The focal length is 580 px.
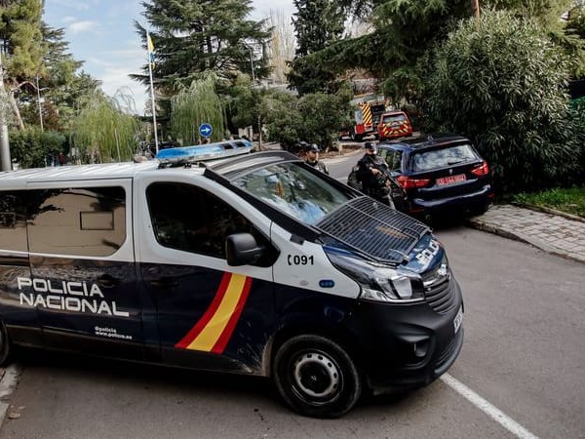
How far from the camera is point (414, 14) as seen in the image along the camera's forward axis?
17.1 metres

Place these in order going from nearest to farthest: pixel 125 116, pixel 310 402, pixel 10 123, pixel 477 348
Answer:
pixel 310 402 < pixel 477 348 < pixel 10 123 < pixel 125 116

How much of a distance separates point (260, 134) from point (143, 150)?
26.2 ft

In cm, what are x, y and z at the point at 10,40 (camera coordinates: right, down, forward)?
(-2194, -1391, 4386)

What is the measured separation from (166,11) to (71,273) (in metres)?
43.0

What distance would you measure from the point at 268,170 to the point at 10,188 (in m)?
2.40

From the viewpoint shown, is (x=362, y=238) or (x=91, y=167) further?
(x=91, y=167)

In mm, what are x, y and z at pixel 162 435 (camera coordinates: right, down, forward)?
(-929, 1540, 4070)

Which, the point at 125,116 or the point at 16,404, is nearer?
the point at 16,404

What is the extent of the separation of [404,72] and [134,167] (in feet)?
49.5

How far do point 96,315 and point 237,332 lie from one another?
1.35 metres

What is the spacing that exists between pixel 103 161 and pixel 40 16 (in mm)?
24571

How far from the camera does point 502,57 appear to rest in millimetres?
11562

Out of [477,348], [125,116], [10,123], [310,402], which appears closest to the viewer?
[310,402]

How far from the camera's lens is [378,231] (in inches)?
180

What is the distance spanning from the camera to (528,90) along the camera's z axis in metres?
11.4

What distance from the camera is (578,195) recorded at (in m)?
11.0

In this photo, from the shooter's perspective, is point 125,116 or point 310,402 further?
point 125,116

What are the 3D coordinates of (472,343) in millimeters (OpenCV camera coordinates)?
(1623, 1124, 5277)

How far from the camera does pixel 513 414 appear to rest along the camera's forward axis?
3987 mm

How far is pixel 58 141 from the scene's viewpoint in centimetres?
3950

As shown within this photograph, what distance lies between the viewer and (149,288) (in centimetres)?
448

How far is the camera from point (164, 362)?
4574 mm
